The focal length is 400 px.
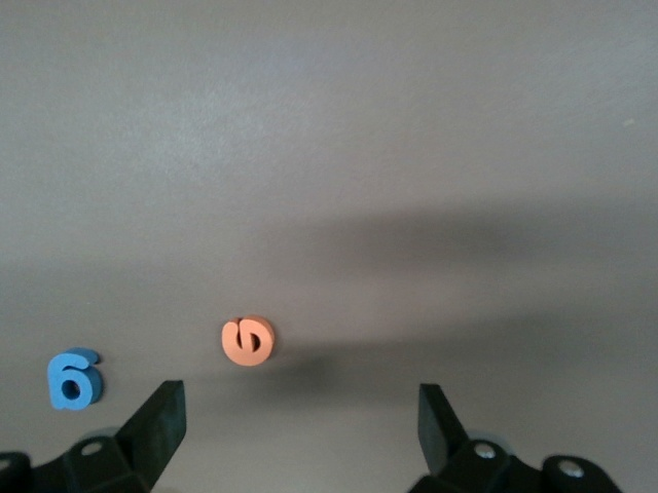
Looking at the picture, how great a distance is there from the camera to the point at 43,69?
19.2 cm

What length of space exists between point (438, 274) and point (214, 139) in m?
0.130

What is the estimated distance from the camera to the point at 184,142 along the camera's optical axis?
19.5 centimetres

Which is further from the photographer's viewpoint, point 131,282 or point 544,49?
point 131,282

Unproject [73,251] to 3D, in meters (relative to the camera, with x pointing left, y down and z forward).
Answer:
(0.135, 0.002, 0.207)

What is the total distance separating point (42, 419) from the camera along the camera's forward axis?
22.5cm

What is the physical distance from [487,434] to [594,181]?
0.467ft

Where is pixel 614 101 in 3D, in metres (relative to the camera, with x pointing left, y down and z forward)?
(-0.131, -0.068, 0.183)

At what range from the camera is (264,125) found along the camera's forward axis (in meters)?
0.192

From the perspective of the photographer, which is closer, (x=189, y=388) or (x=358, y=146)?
(x=358, y=146)

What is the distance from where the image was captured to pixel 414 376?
0.210 m

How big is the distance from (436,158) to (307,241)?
7.5 centimetres

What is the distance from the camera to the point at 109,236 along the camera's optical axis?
20.5cm

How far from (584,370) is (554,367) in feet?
0.051

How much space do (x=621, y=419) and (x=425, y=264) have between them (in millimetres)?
136

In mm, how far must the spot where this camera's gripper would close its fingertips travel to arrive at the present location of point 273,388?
58

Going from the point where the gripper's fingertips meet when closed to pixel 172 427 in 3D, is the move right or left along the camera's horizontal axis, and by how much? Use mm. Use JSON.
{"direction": "left", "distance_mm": 45}

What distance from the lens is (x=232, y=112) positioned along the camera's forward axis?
0.192 m

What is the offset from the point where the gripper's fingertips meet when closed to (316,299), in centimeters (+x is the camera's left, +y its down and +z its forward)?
(-0.3, -3.3, 4.2)

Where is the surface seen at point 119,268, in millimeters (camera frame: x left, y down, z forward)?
(111, 11, 207)

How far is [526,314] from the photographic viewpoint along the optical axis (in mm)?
202

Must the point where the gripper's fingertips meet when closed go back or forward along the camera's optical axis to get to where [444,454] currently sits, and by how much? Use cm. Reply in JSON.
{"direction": "back", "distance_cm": 4.9}

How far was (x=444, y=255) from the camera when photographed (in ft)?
0.652
